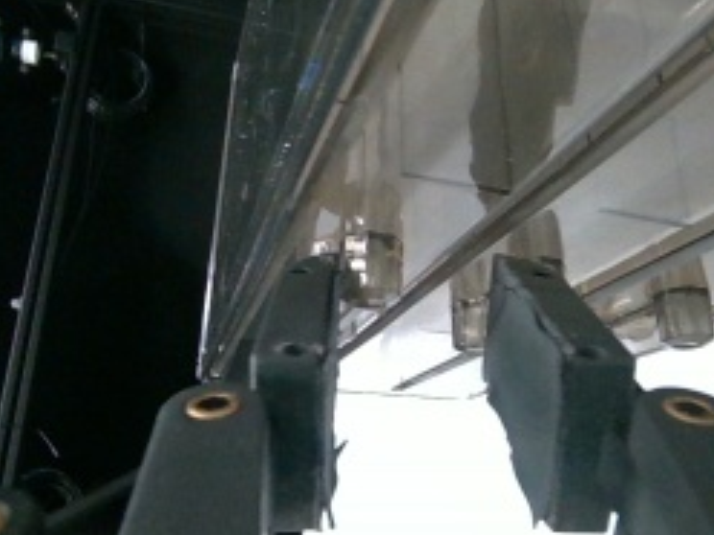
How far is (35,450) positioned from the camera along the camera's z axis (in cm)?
105.6

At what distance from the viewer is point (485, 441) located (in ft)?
0.781

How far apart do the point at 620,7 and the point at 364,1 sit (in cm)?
2.5

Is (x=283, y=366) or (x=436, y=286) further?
(x=436, y=286)

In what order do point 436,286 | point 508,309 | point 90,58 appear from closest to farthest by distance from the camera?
point 508,309, point 436,286, point 90,58

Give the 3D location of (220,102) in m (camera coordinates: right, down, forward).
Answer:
(-0.307, -0.372, 1.398)

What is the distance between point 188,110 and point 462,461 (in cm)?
126.1

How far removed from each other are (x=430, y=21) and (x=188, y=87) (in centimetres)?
142.5

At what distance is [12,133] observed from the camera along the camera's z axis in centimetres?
122.7

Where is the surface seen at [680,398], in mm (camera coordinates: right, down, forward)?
(36, 15, 70)

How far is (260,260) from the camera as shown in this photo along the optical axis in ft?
0.320

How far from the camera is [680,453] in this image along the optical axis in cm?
6.1

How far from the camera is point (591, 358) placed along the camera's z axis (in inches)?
2.85

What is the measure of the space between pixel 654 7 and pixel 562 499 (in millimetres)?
56

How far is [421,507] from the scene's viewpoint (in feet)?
0.943

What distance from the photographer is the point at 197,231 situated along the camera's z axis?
1289mm

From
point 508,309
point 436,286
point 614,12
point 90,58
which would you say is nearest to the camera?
point 614,12

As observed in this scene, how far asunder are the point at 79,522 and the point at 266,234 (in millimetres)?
43

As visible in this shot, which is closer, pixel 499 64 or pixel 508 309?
pixel 499 64

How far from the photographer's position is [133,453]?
110.5 cm

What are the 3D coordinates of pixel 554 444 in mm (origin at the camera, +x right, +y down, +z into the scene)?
(23, 21, 75)

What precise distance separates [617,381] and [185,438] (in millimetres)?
48

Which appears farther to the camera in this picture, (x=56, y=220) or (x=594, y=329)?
(x=56, y=220)
